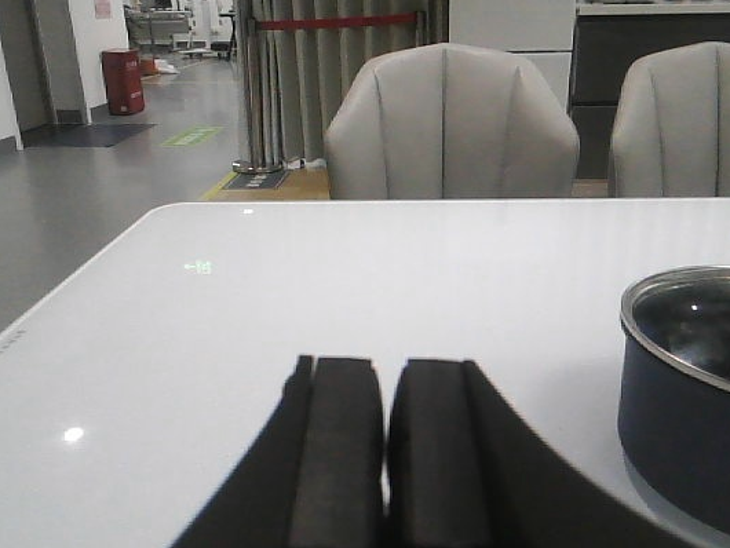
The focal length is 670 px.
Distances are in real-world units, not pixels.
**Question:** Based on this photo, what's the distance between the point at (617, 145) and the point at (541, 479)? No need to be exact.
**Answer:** 124cm

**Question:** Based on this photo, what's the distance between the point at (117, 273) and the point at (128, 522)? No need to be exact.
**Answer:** 35cm

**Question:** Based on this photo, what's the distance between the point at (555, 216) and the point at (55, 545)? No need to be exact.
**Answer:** 64cm

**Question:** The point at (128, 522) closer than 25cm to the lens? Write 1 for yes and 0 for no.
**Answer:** 0

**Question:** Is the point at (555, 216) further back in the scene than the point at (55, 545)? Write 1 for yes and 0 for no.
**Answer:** 1

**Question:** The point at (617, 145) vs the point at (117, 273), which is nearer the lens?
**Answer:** the point at (117, 273)

